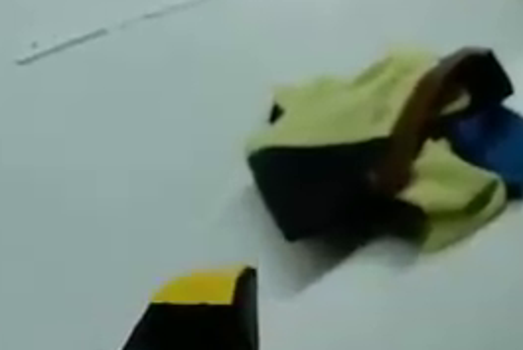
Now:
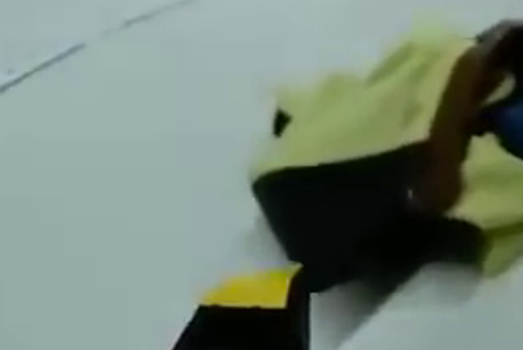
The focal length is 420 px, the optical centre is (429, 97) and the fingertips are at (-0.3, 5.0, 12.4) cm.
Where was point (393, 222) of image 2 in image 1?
[354, 197]
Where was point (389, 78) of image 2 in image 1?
[368, 84]
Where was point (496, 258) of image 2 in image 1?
[436, 238]
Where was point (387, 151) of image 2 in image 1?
[358, 141]
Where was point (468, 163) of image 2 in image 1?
[420, 158]
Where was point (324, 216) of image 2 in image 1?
[302, 185]
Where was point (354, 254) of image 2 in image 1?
[327, 220]
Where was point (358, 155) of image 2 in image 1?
[334, 142]
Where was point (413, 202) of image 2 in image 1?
[373, 183]
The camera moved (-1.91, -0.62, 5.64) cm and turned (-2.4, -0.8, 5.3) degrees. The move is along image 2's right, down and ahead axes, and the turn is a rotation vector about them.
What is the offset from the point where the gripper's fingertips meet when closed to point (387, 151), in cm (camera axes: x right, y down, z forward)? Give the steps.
In image 1: (358, 141)
Lens distortion: small
With the camera's turn undone = (358, 141) rotated by (2.4, 0.8, -5.3) degrees = (368, 129)
Disparity in y = 129 - 151 = -22 px
Pixels from centre = 129 - 97 = 32 px
Depth = (focal length · move down - pixels from centre · move ahead) / disparity = (420 · (-0.62) - 32 · 5.64) / (-22) = (-260.4 - 180.48) / (-22) = -440.88 / (-22) = 20.0 cm
Right of the camera = (x - centre x) · depth / focal length = (387 - 429) · 20.0 / 420 = -2.0 cm
Down from the camera = (y - centre y) · depth / focal length = (151 - 97) · 20.0 / 420 = 2.6 cm
Offset = (right, down, depth) - fingertips = (-2.0, 2.6, 20.0) - (-0.3, 5.0, 12.4) = (-1.7, -2.4, 7.6) cm
Between the fingers? no
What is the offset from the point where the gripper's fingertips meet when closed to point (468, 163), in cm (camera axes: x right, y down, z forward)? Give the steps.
In image 1: (420, 158)
Lens distortion: small
With the camera's turn undone = (420, 158) rotated by (2.4, 0.8, -5.3) degrees = (431, 140)
Disparity in x = 431 - 468 = -37 px
Pixels from centre = 431 - 429 = 2 px
Depth = (focal length · move right - pixels from centre · move ahead) / disparity = (420 · (-1.91) - 2 · 5.64) / (-37) = (-802.2 - 11.28) / (-37) = -813.48 / (-37) = 22.0 cm
Right of the camera = (x - centre x) · depth / focal length = (468 - 429) · 22.0 / 420 = 2.0 cm
Down from the camera = (y - centre y) · depth / focal length = (163 - 97) · 22.0 / 420 = 3.5 cm
Offset = (right, down, depth) - fingertips = (2.0, 3.5, 22.0) - (-0.3, 5.0, 12.4) = (2.3, -1.5, 9.6) cm
Between the fingers? no
